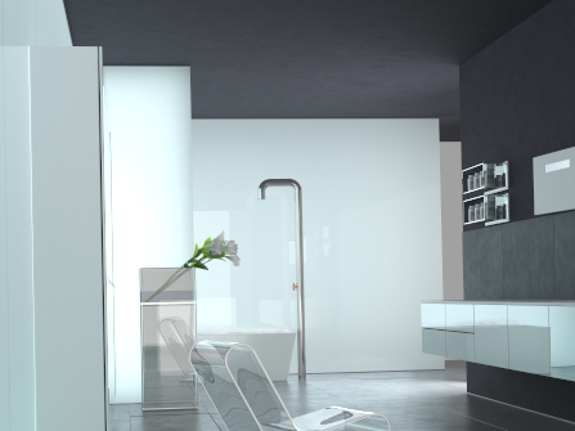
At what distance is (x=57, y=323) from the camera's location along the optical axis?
6.18 meters

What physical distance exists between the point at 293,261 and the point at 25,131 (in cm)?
1106

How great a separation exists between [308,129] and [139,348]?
18.1 feet

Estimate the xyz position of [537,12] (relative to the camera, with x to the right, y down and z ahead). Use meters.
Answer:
(2.34, -1.90, 10.87)

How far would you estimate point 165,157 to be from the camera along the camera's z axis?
12.8 metres

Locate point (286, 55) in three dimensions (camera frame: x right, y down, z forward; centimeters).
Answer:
(-2, -174, 1257)

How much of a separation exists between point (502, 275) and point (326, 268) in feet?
17.5

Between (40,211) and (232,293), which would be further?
(232,293)

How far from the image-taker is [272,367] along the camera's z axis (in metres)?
15.5

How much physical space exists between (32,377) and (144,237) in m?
6.74

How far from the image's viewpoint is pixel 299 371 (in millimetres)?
15959

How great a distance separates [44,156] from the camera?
6.23 metres

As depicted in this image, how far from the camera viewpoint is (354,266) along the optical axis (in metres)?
16.9

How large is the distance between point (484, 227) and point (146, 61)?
4.13 m

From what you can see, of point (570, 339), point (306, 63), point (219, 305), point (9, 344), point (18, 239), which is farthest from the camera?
point (219, 305)

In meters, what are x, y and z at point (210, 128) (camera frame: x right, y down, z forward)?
(-1.13, -1.28, 16.77)

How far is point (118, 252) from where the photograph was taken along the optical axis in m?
12.7

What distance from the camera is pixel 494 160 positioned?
39.7 ft

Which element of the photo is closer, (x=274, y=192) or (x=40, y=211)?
(x=40, y=211)

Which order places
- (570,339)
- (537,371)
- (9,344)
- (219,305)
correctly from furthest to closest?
1. (219,305)
2. (537,371)
3. (570,339)
4. (9,344)

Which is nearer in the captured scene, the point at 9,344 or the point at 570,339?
the point at 9,344

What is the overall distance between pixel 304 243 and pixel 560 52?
7.16 metres

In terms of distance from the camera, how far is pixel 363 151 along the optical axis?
56.0 feet
